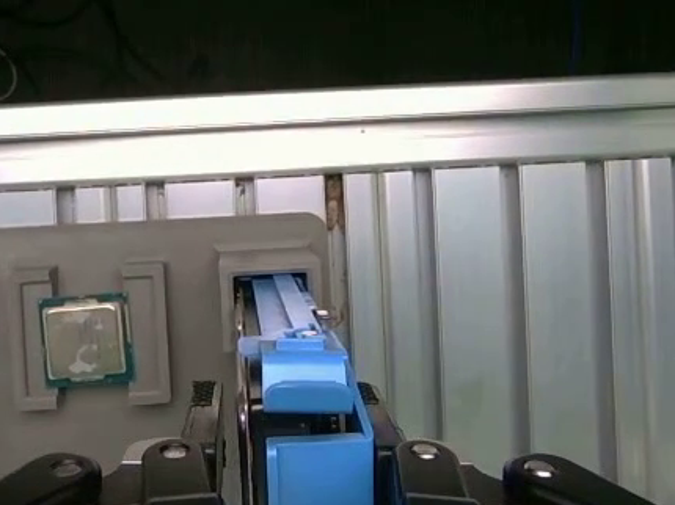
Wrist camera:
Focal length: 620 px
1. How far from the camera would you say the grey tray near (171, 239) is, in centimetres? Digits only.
27.0
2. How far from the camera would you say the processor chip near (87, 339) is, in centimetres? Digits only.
25.6
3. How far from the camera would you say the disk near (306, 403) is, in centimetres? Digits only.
12.2
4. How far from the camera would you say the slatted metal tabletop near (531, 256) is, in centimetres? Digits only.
28.1
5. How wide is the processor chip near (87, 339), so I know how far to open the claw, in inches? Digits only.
1.4
